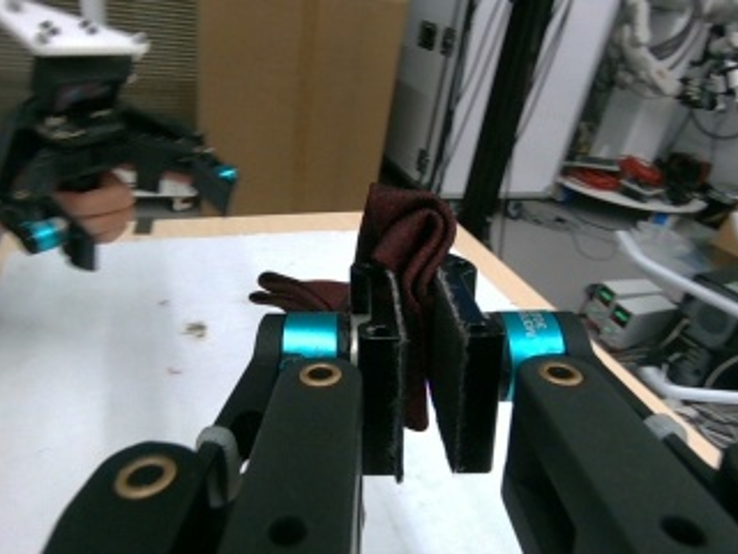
> is the spot at pixel <686, 271> behind the spot at pixel <303, 68> depth-wise
True or false?
true
> Depth comparison between the spot at pixel <432, 215> and the spot at pixel <386, 171>: which is farther?
The spot at pixel <386, 171>, by depth.
> Tell me the distance from the viewpoint to the spot at pixel <250, 24>. No need to be exact.
It's about 1.8 metres away.
> Checking: how far is the spot at pixel <44, 79> from my camera right now? No need to be exact.
Approximately 0.3 metres.
> What depth would a depth sensor at the camera report for the spot at pixel <390, 91>? No need to be exact.
Its depth is about 2.1 metres.
> What's the 3D distance the spot at pixel <44, 79> to the spot at pixel <250, 24>? No need to be exact.
1.7 metres
